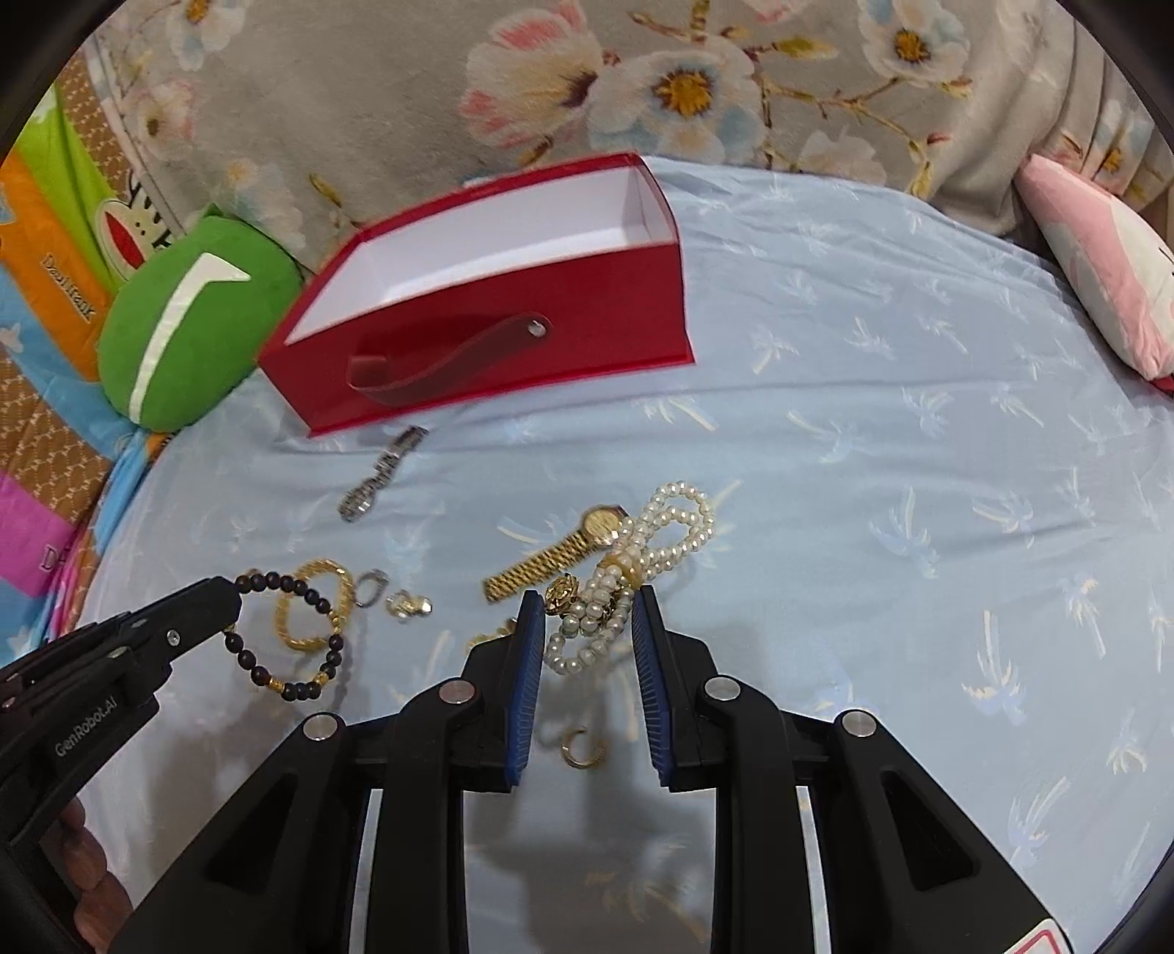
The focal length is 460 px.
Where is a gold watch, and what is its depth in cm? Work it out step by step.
Location: (596, 531)
Edges: (489, 601), (624, 511)
Span in the image = √((624 − 489)² + (601 − 511)²) = 162 px
Physical span ≈ 8.0 cm
Depth = focal length × physical span ÷ span in the image = 460 × 8.0 ÷ 162 = 22.7 cm
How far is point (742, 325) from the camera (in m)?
0.317
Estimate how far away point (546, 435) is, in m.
0.277
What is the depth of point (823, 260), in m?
0.360
